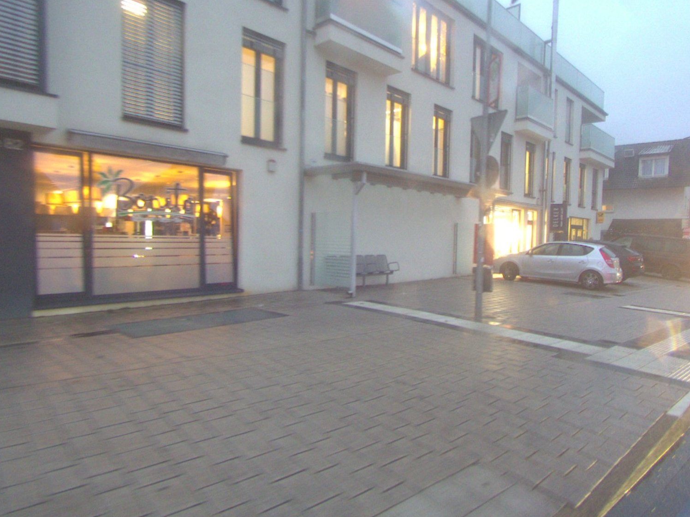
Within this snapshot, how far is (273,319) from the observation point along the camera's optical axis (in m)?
7.58

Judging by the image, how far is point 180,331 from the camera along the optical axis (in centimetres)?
670

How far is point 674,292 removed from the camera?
1447 cm

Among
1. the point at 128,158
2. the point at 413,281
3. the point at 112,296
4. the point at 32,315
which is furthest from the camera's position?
the point at 413,281

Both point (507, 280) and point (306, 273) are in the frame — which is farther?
point (507, 280)

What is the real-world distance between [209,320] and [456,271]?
11.1 m

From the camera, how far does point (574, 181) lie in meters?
25.1

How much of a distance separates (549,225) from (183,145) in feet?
58.7

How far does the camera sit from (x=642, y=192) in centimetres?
3690

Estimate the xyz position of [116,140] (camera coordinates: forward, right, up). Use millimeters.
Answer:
(8130, -4038, 2002)

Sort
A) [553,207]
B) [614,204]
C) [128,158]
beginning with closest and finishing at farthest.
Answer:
[128,158], [553,207], [614,204]

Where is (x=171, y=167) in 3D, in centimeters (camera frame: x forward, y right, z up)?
(1021, -384, 196)

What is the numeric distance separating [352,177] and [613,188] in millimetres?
35863

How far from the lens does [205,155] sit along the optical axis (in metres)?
9.31

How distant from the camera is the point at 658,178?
3585 cm

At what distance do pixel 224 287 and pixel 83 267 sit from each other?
112 inches

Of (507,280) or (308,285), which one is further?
(507,280)

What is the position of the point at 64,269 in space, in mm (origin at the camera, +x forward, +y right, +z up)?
(8041, -4881, -180)

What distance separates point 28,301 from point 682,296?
16.4 m

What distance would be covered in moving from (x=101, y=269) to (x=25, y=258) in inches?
48.1

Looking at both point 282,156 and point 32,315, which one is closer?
point 32,315

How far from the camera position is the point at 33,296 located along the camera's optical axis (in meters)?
7.53

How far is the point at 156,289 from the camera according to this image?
357 inches
